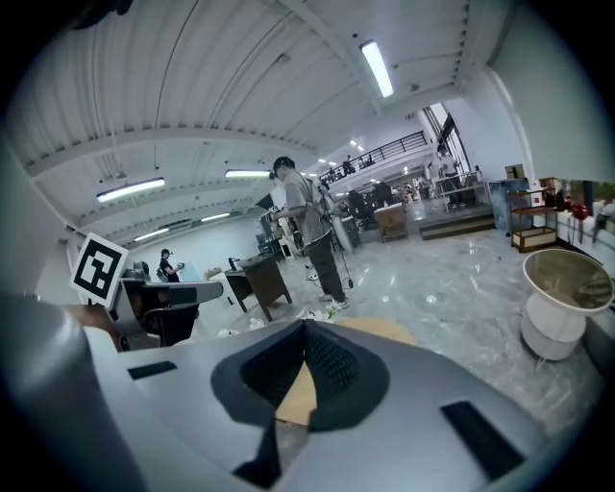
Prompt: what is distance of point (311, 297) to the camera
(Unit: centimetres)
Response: approx. 195.0 centimetres

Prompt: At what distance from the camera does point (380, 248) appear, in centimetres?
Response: approx. 281.2 centimetres

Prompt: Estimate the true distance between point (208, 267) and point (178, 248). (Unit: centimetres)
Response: approx. 127.3 centimetres

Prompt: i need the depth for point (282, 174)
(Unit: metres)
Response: approx. 1.291 metres

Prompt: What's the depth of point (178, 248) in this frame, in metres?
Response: approx. 4.096 metres

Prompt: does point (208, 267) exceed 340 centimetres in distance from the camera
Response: yes

